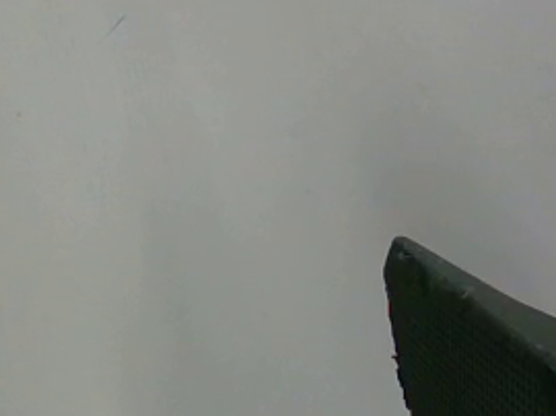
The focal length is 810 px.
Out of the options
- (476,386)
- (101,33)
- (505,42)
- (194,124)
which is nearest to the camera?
(476,386)

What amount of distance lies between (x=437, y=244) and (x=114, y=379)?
0.129 metres

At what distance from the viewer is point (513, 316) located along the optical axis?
0.111 m

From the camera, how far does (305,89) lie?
31.6 centimetres

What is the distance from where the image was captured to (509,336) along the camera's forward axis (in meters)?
0.102

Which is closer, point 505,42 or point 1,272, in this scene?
point 505,42

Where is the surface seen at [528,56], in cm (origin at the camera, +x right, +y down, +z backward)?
(8.7, -5.4, -29.2)

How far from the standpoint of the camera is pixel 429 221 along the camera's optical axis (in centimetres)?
28.5

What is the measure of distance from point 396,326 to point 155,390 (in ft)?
0.553

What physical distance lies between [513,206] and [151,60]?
0.161m

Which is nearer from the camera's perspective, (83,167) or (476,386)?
(476,386)

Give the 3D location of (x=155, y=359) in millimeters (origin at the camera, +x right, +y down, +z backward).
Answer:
(-46, 56, -301)

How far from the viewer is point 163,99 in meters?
0.337

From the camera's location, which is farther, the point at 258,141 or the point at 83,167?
the point at 83,167

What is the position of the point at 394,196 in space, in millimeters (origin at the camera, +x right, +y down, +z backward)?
(40, -4, -292)

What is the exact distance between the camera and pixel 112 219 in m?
0.327

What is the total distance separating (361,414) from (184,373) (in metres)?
0.065

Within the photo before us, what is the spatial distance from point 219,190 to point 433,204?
0.266ft

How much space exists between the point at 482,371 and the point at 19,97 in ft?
0.993

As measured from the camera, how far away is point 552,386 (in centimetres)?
9.1

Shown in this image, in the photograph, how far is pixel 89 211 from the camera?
33.2cm

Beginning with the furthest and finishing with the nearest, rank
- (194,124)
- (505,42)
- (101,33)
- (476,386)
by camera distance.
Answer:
1. (101,33)
2. (194,124)
3. (505,42)
4. (476,386)

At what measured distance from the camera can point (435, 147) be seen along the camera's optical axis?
293mm
